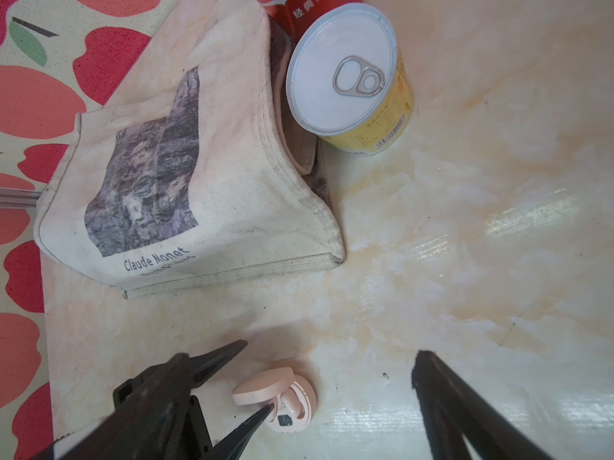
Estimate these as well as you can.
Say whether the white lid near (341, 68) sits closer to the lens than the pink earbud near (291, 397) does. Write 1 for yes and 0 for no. 1
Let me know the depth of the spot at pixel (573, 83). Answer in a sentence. The spot at pixel (573, 83) is at a depth of 15.4 cm.
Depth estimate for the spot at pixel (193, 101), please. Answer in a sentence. From the lens, the spot at pixel (193, 101) is about 22.9 cm away.
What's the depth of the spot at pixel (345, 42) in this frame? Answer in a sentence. The camera sees the spot at pixel (345, 42) at a depth of 15.8 cm.
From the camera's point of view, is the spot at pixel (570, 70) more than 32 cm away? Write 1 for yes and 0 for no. 0
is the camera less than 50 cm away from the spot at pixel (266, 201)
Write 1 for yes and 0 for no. 1
